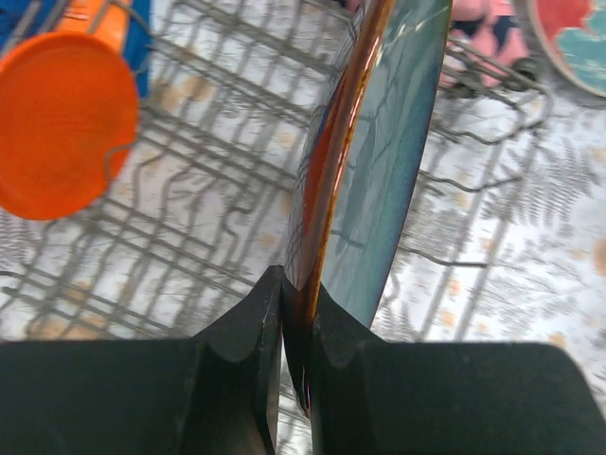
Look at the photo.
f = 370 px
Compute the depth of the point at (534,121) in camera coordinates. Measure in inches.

16.8

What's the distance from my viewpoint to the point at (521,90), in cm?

34.2

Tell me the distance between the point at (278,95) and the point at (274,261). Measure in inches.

6.9

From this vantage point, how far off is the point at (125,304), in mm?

353

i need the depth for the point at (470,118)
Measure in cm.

41.7

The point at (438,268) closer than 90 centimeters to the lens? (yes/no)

yes

